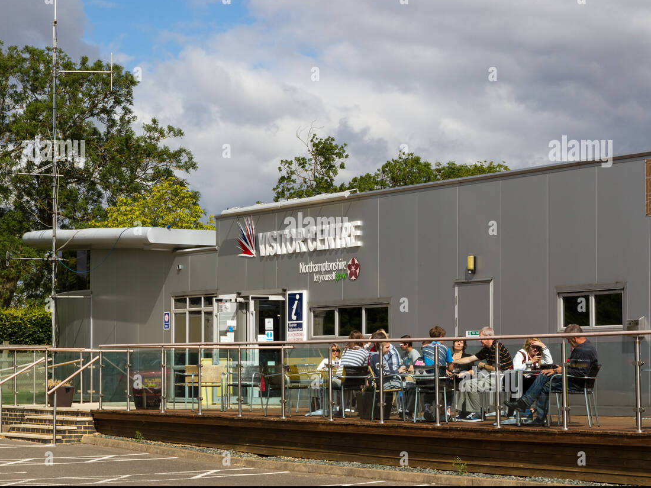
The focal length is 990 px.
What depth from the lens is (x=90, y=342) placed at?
27.1 metres

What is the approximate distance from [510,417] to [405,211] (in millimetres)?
7109

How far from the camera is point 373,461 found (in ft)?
43.8

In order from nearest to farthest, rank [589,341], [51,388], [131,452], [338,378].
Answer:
[589,341], [338,378], [131,452], [51,388]

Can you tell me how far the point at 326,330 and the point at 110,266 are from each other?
8.49m

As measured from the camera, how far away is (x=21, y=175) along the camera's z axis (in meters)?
42.7

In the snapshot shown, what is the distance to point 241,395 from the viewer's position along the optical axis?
15577 millimetres

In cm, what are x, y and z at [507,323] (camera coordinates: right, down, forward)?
(301, 131, 1631)

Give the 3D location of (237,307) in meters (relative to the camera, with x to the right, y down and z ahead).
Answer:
(-1.98, 1.41, 22.00)

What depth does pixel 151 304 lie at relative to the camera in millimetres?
24973

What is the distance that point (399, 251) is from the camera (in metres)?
18.4

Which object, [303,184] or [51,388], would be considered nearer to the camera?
[51,388]

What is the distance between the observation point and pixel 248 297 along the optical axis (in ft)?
71.9

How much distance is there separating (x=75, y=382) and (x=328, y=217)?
19.7 feet

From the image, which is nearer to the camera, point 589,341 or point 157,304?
point 589,341

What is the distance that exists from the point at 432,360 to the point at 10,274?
109 ft

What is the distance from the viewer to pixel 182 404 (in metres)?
16.8

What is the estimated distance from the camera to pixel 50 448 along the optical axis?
1754 centimetres

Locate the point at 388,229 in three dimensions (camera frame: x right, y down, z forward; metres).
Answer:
(1.20, -0.28, 18.74)

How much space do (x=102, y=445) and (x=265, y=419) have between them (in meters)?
4.37

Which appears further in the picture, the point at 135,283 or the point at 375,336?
the point at 135,283

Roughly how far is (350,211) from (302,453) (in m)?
6.55

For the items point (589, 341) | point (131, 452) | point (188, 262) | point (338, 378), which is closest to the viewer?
point (589, 341)
